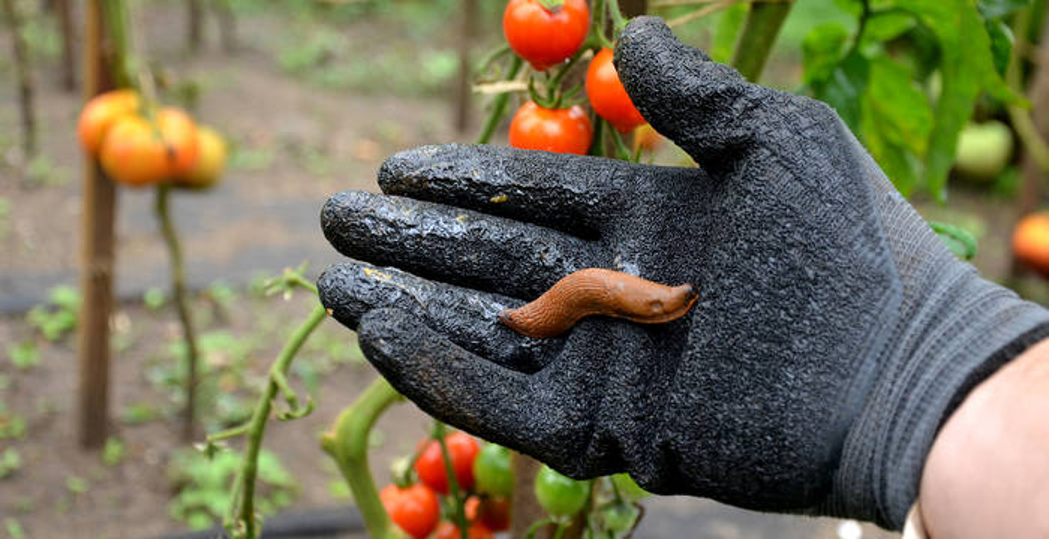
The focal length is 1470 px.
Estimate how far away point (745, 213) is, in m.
0.526
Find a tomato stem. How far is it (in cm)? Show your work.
Location: (180, 306)
Opposite edges: (162, 183), (192, 437)
Apparent span = sqrt((192 - 162)^2 + (437 - 183)^2) = 256 px
Real span ≈ 18.5 cm
Distance = focal length * real span / apparent span = 1470 * 18.5 / 256 = 106.2 cm
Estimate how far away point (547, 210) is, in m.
0.560
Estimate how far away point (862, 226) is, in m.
0.520
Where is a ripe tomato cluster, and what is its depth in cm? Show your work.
Location: (149, 142)
Opposite edges: (80, 119), (222, 166)
Apparent span = sqrt((222 - 80)^2 + (166 - 119)^2) = 150 px
Real span ≈ 9.9 cm
Distance = focal length * real span / apparent span = 1470 * 9.9 / 150 = 97.0 cm
